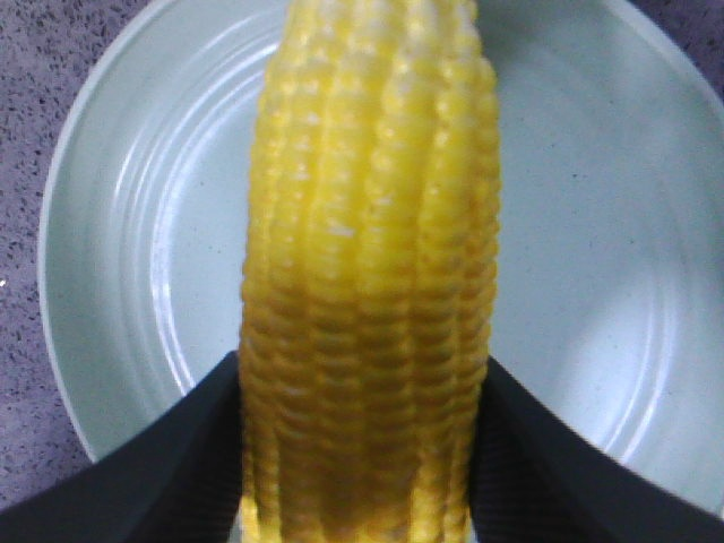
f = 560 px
nearest fingertip candidate the white plate at x=609, y=322 vs the bumpy yellow corn cob at x=368, y=291 = The bumpy yellow corn cob
